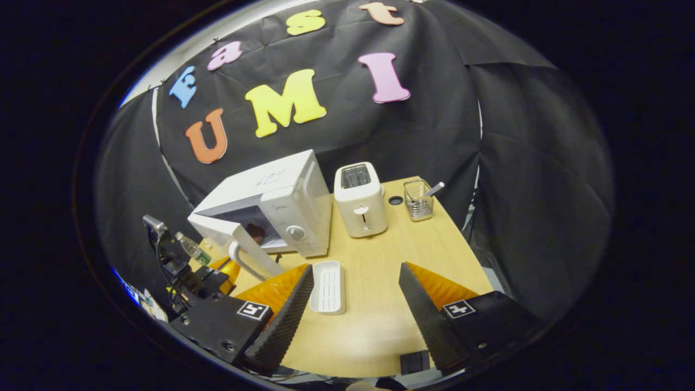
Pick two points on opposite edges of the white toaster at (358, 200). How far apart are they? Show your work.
Actual size ≈ 12.0 cm
Edge pixels: (336, 205), (382, 195)
Size in pixels = √((382 − 336)² + (205 − 195)²) = 47 px
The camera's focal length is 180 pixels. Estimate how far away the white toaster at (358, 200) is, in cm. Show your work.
Depth = focal length × actual size / size in pixels = 180 × 12.0 / 47 = 46.0 cm
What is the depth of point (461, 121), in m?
0.612
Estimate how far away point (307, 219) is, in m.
0.393
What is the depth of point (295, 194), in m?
0.359
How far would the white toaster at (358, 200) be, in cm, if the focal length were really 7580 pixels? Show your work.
Depth = focal length × actual size / size in pixels = 7580 × 12.0 / 47 = 1935.3 cm
